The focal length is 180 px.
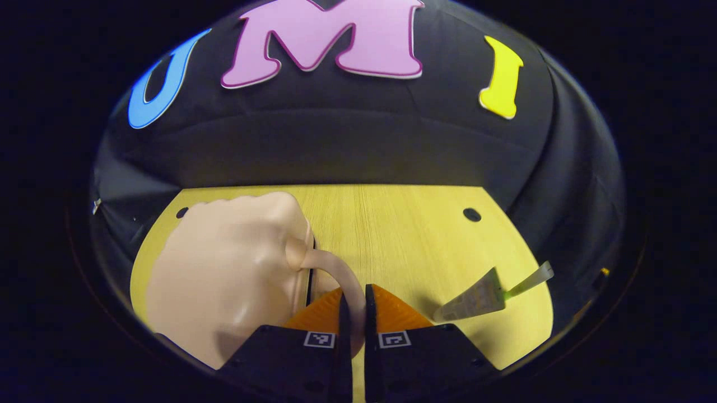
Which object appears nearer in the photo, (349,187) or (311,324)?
(311,324)

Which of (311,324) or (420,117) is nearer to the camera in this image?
(311,324)

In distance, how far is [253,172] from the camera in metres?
0.38

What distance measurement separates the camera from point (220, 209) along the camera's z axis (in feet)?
0.50

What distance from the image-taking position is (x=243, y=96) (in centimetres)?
22.5

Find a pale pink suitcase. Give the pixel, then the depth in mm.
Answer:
(224, 274), 100 mm

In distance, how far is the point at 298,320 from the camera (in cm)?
7.9

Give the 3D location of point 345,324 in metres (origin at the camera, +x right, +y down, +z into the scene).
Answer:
(-0.007, 0.073, 0.076)

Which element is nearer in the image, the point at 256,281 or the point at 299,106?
the point at 256,281

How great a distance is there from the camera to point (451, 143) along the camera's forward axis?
0.36m

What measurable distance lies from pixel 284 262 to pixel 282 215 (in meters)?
0.06

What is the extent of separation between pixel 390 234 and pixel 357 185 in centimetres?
18.1

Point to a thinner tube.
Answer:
(529,279)

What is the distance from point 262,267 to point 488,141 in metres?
0.53

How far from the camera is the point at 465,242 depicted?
12.88 inches

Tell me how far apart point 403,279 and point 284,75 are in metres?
0.45

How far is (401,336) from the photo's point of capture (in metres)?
0.06

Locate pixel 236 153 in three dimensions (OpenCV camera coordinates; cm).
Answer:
(-27.7, -13.4, 32.6)

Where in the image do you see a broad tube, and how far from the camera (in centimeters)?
[476,295], 12.6 centimeters

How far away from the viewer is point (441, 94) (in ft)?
0.84
